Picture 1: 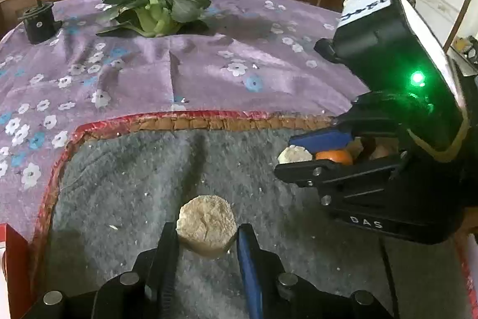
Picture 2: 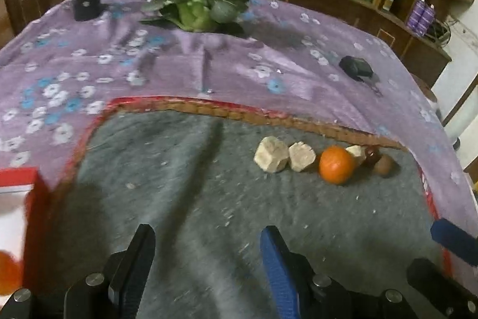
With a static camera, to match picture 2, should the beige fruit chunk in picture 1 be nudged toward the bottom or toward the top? Toward the top.
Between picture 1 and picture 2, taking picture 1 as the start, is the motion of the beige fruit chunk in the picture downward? No.
